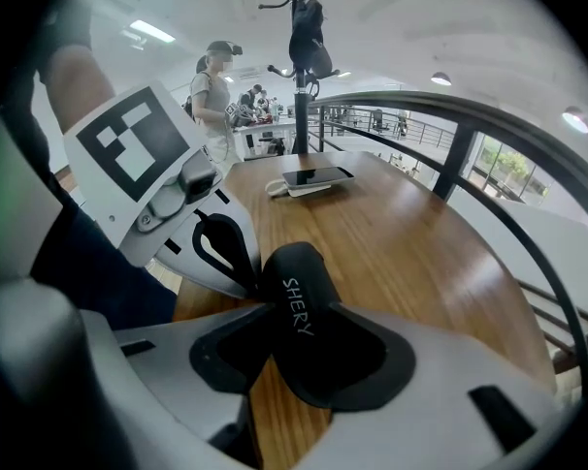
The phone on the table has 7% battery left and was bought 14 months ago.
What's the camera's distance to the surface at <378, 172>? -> About 16.7 inches
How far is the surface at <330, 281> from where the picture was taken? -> About 5.0 inches
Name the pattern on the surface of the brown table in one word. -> Woodgrain
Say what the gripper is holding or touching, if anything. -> The gripper is holding a black object with white lettering on it.
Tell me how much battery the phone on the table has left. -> The phone on the table has 7% battery left.
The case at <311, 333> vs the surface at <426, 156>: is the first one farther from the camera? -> No
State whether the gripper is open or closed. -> The gripper is partly closed, with its fingers around an object.
